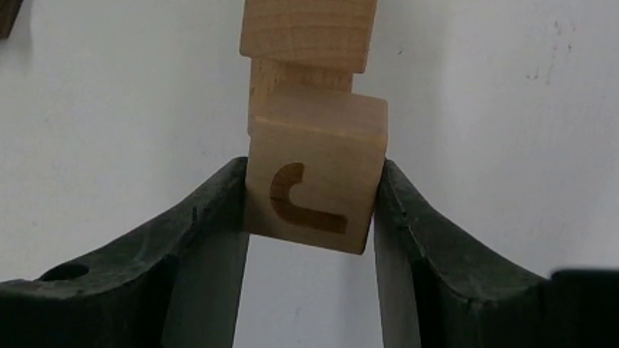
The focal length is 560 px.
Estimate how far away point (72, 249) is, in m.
0.262
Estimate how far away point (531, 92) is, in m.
0.237
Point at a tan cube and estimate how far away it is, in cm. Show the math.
Position in the image: (317, 140)
Edges: (298, 240), (328, 91)
Size in the image = √((328 − 298)² + (240 − 91)²) = 152 px
True size ≈ 3.6 cm
Depth = focal length × true size ÷ size in the image = 560 × 3.6 ÷ 152 = 13.3 cm
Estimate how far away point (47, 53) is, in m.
0.238
